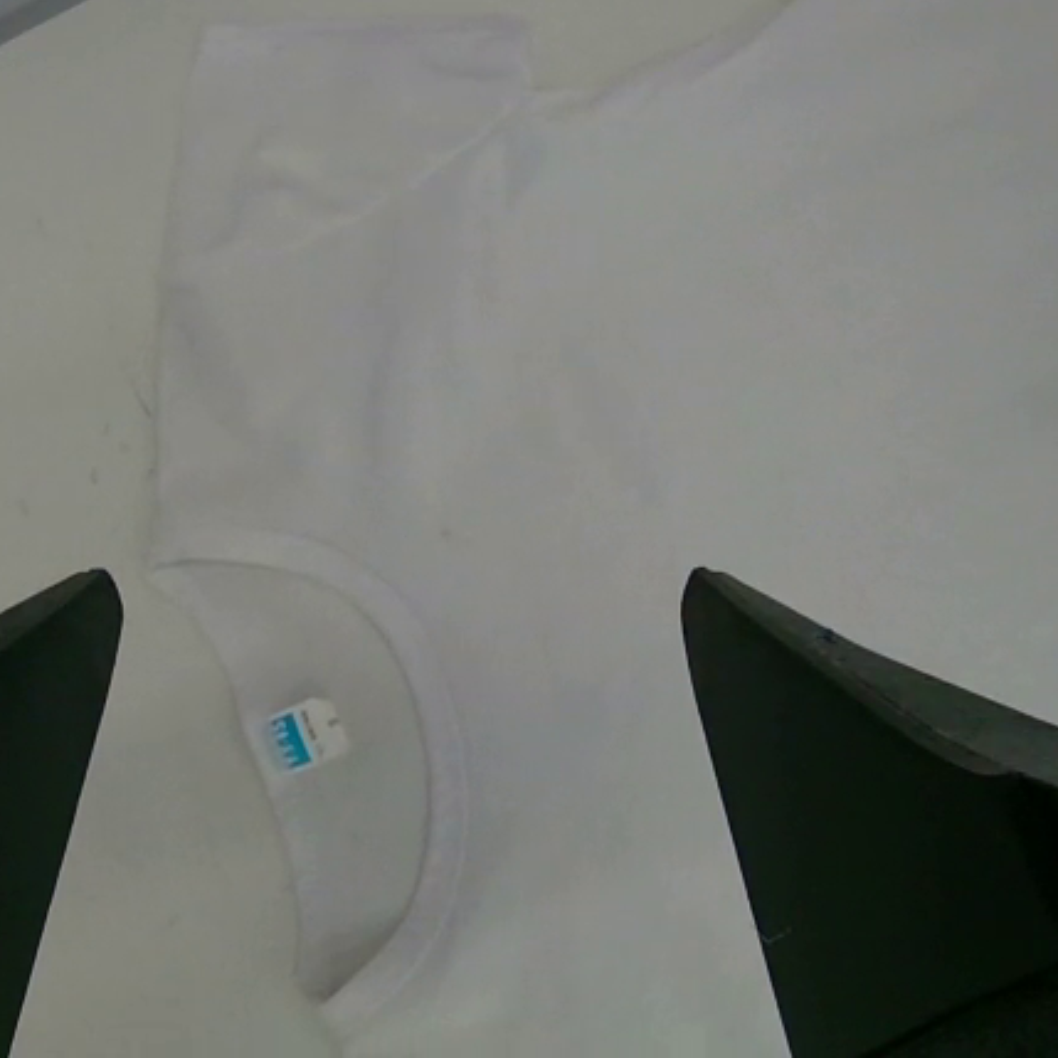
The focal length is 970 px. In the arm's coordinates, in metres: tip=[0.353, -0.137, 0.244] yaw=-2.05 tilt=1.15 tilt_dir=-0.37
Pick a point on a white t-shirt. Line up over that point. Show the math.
White t-shirt: pixel (815, 316)
Where the gripper would land: (552, 674)
Gap right in the image ≈ 0.107 m
Gap up in the image ≈ 0.135 m
Image right, in the arm's axes = (cos(yaw), sin(yaw)) = (cos(-2.05), sin(-2.05)) = (-0.461, -0.887)
Image up, in the arm's axes = (-sin(yaw), cos(yaw)) = (0.887, -0.461)
Move = gap right × image right + gap up × image up = 0.107 × (-0.461, -0.887) + 0.135 × (0.887, -0.461) = (0.070, -0.157) m
Target = tip + move = (0.353, -0.137) + (0.070, -0.157) = (0.423, -0.294) m
Length of the move = √(0.070² + (-0.157)²) = 0.172 m
Lined up already (within 0.02 m)? 0.172 ≥ 0.02, so no
